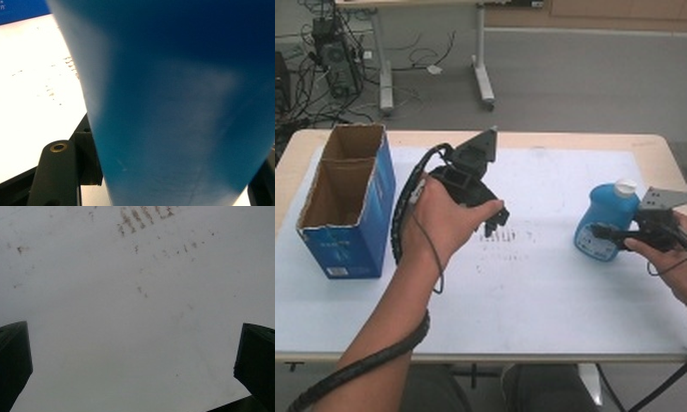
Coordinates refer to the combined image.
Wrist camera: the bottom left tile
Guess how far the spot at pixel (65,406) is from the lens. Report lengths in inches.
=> around 10.6 inches
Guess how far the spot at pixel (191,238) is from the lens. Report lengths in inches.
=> around 10.5 inches
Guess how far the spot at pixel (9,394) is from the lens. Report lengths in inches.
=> around 3.0 inches
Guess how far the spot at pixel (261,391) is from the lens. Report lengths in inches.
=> around 3.4 inches
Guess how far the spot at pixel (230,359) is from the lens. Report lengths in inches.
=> around 11.0 inches
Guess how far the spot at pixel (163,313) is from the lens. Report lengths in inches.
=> around 10.6 inches
